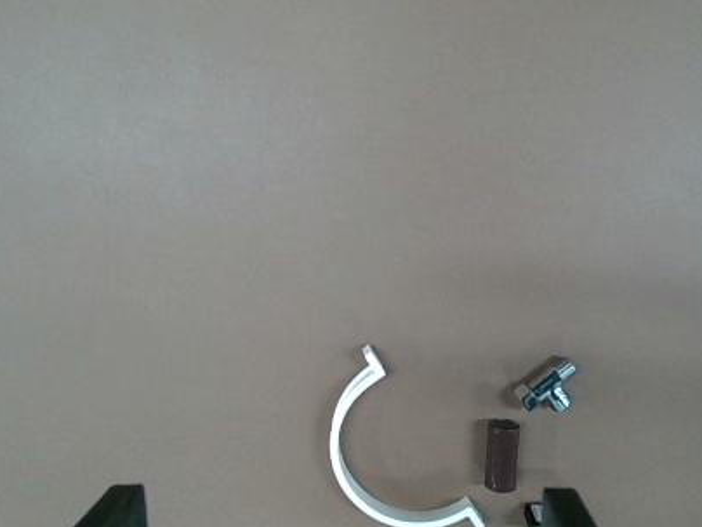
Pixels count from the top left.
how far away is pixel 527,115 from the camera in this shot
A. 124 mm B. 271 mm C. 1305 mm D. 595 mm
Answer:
D
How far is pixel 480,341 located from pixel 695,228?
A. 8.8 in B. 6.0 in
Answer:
A
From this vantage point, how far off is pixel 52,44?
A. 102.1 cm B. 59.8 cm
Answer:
B
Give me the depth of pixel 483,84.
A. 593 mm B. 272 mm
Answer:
A
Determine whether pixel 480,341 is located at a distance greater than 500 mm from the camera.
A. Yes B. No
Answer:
A
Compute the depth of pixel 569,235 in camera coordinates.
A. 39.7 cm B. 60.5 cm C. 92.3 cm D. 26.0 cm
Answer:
B
